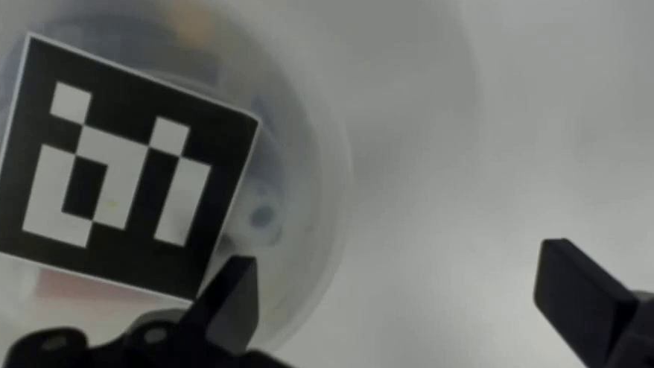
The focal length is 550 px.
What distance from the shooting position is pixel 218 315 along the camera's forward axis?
116mm

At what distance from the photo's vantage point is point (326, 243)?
0.234m

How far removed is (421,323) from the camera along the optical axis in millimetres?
253

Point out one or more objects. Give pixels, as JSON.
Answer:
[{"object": "lid", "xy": [123, 169]}]

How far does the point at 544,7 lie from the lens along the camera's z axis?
0.209 m

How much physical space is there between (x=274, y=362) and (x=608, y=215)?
19.9 centimetres

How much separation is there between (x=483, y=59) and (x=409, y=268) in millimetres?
92

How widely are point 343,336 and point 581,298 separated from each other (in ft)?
0.428

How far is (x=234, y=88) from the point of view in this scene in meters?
0.207

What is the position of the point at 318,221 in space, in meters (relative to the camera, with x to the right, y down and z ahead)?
(-0.004, 0.016, 0.230)

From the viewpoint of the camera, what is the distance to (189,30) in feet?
0.649

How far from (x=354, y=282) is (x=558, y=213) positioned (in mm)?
92

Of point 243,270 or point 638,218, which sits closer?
point 243,270

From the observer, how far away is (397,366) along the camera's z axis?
0.261 meters

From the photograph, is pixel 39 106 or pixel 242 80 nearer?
pixel 39 106

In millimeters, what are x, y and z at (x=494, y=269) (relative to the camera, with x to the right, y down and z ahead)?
(74, 38, 247)

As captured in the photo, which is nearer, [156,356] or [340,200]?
[156,356]

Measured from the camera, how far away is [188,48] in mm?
200
